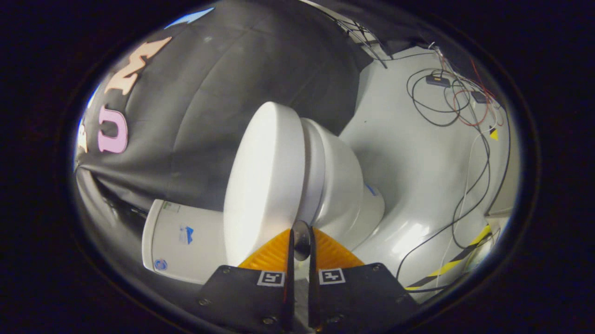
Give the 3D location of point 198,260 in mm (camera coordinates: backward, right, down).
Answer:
(-279, -286, 280)

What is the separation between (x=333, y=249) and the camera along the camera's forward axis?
0.097 metres

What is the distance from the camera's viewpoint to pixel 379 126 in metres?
0.540

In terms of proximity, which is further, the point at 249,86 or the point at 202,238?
the point at 249,86

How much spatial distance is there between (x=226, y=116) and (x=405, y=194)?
690 mm

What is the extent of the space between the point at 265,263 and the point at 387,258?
0.423 meters

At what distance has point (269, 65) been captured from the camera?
0.415m

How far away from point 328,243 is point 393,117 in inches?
23.61

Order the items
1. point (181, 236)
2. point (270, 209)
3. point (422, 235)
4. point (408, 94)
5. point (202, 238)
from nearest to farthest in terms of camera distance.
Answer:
point (270, 209), point (422, 235), point (181, 236), point (202, 238), point (408, 94)

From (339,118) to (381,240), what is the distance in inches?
23.96

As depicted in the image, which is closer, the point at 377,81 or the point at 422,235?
the point at 422,235

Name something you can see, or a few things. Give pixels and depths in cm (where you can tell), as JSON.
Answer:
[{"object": "white toilet lid", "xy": [265, 181]}, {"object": "bowl", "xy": [344, 185]}, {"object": "tank", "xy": [183, 241], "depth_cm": 30.3}]

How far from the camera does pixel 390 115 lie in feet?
1.648

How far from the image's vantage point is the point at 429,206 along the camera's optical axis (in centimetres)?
29.5

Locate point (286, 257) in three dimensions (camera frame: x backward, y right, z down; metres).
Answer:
(-0.090, -0.011, 0.066)

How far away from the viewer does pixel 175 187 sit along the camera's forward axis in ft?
1.989

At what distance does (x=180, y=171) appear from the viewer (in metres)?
0.574

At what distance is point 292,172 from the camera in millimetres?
137
